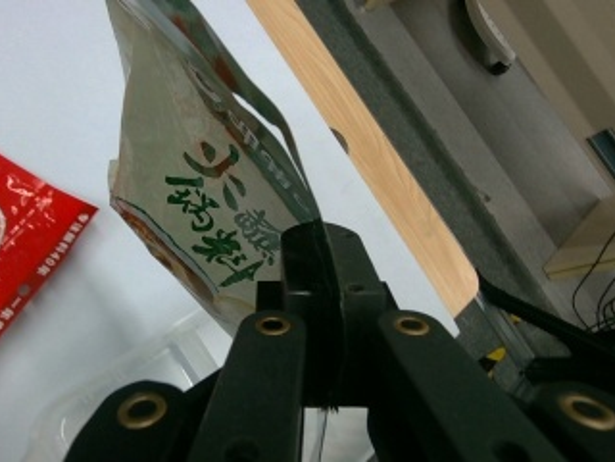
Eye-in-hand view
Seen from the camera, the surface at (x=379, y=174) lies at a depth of 0.51 m.
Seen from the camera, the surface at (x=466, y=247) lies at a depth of 1.39 m.
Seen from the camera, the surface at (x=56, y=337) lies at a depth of 0.30 m.
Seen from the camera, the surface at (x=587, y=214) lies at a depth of 1.72 m.
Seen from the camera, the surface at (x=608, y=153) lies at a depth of 1.23 m.
